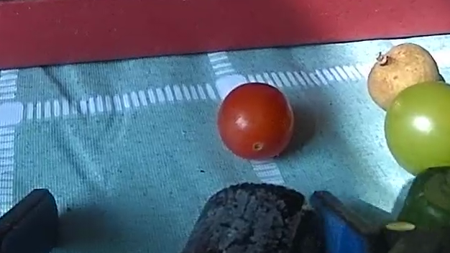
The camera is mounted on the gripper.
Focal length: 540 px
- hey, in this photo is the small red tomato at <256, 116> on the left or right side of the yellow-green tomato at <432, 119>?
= left
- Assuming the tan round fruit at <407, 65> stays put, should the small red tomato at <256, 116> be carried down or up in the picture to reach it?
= up
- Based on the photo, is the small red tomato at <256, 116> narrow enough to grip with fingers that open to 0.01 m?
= No
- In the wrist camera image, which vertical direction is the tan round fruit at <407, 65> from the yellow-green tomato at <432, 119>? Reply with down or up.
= up
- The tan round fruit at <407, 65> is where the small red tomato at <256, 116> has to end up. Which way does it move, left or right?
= right
